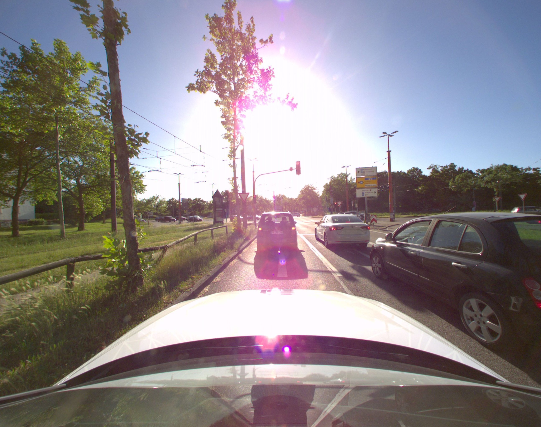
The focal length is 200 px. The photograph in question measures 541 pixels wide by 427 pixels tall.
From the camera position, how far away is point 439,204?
60.9m

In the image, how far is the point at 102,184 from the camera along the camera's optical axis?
92.6 feet

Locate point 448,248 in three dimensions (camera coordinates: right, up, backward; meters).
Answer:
(2.73, -0.56, -3.17)

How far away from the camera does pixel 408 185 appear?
59712 mm

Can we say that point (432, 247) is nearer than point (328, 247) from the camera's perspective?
Yes

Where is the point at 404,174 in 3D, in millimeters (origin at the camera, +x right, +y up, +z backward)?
(43276, 12496, -67299)

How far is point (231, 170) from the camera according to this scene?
12.6m

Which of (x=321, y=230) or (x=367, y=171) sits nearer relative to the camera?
(x=321, y=230)

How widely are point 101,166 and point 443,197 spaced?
74.9 meters

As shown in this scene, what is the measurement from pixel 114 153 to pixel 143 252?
1.88 metres

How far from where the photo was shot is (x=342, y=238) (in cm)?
812

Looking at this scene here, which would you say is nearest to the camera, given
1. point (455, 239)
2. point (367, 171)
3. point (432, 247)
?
point (455, 239)

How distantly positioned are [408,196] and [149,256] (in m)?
70.1

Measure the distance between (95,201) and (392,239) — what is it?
36.8 metres

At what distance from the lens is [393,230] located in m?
4.29

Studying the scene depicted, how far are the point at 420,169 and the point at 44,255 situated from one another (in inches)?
3202

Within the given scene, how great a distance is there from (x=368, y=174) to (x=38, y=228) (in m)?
47.2

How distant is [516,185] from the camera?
49140 millimetres

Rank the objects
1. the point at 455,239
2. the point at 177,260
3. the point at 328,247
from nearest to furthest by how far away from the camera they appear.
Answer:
the point at 455,239 → the point at 177,260 → the point at 328,247

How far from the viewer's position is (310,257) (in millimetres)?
6964

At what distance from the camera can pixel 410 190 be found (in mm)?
58495

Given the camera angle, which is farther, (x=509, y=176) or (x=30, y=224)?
(x=30, y=224)

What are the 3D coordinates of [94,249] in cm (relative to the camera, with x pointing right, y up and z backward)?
(-776, -160, -876)
